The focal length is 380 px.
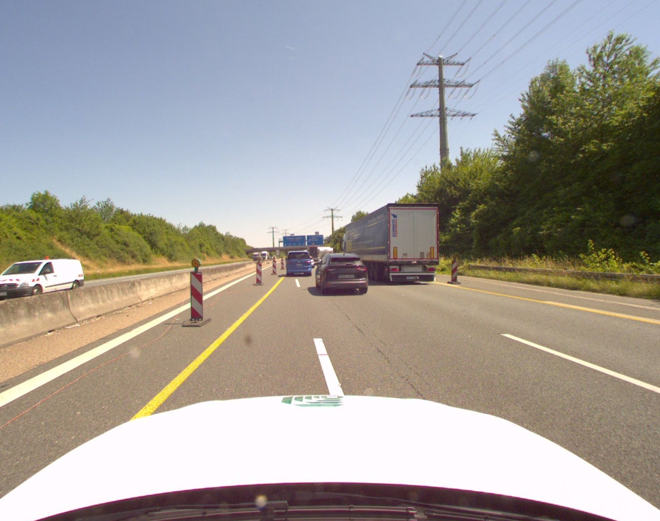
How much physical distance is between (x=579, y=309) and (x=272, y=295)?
31.6ft

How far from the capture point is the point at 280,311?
1023 cm

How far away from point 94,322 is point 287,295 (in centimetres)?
676

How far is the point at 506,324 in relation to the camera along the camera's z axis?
8.21 meters

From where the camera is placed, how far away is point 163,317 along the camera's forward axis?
9.40 meters

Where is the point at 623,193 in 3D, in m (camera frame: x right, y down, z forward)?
(15.79, -3.63, 21.57)

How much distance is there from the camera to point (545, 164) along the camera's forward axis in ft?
87.9

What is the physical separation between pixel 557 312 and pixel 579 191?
57.7ft

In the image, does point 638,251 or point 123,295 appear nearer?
point 123,295

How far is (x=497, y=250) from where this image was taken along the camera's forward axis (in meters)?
28.7

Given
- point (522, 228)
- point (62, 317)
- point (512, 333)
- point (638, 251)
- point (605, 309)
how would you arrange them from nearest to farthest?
point (512, 333)
point (62, 317)
point (605, 309)
point (638, 251)
point (522, 228)

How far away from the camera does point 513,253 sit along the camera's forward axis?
27.2 meters

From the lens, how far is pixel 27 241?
39.3 metres

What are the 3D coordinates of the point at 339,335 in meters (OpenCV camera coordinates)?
(0.15, 1.39, 7.17)

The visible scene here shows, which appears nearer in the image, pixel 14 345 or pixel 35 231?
pixel 14 345

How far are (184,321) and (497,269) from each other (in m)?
19.9

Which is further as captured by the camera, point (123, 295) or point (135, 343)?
point (123, 295)

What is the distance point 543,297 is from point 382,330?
7882 millimetres

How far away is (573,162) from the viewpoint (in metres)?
25.9

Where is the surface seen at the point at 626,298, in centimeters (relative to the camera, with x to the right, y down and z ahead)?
(947, 119, 1287)

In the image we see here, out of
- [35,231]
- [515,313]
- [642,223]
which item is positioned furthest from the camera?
[35,231]

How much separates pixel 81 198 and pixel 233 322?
5831 centimetres

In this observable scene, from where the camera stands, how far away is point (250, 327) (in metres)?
7.93
